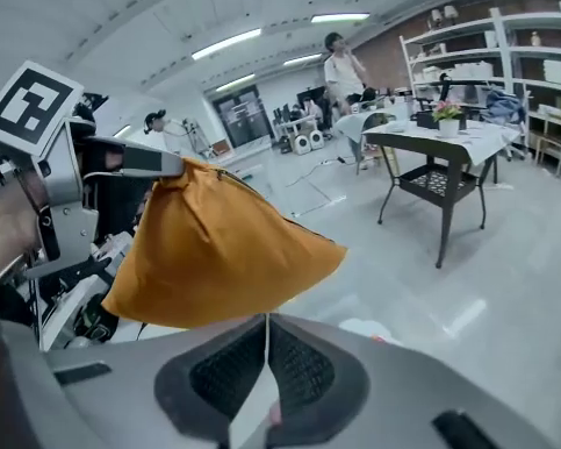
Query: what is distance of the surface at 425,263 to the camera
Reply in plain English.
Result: The surface at 425,263 sits 33.2 inches from the camera.
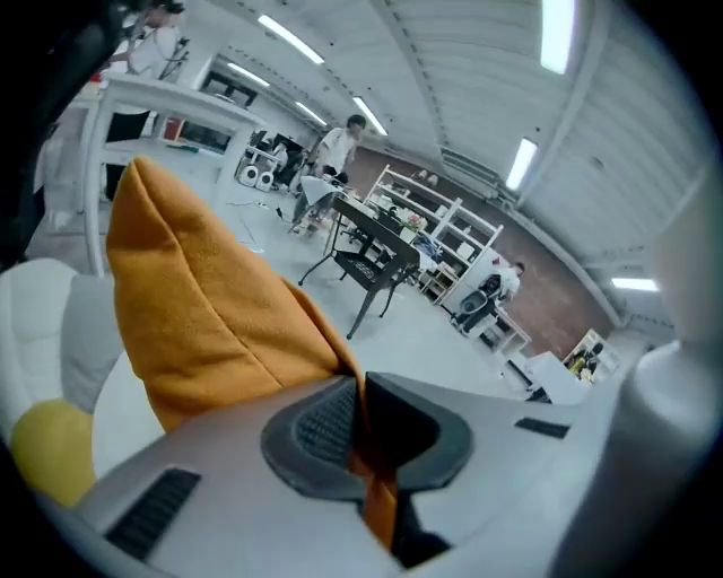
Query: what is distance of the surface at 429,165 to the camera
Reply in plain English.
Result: The surface at 429,165 sits 145.4 inches from the camera.
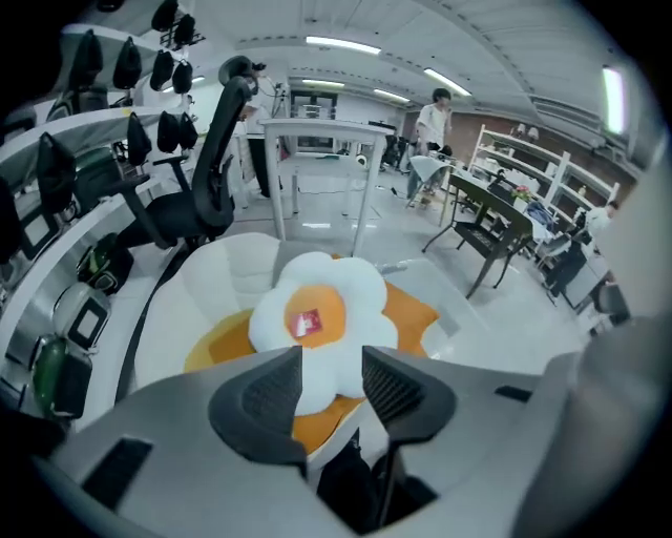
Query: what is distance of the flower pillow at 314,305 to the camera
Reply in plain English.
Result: The flower pillow at 314,305 sits 11.8 inches from the camera.
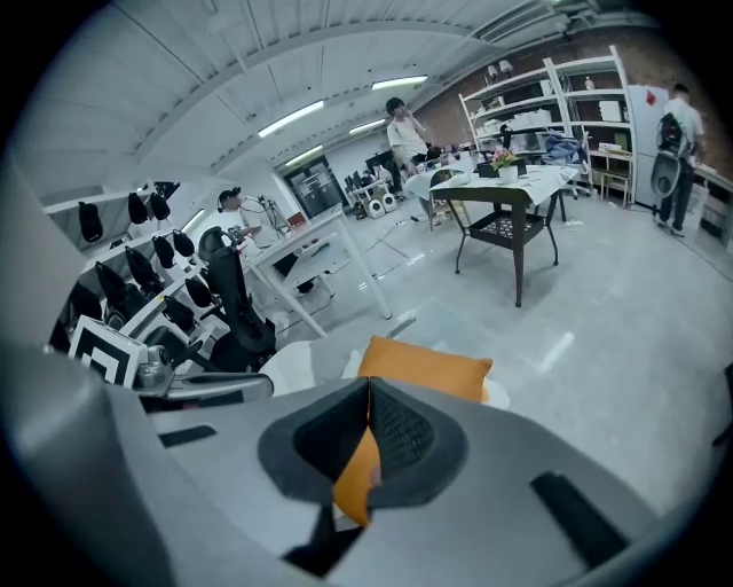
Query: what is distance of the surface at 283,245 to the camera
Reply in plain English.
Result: The surface at 283,245 sits 32.2 inches from the camera.
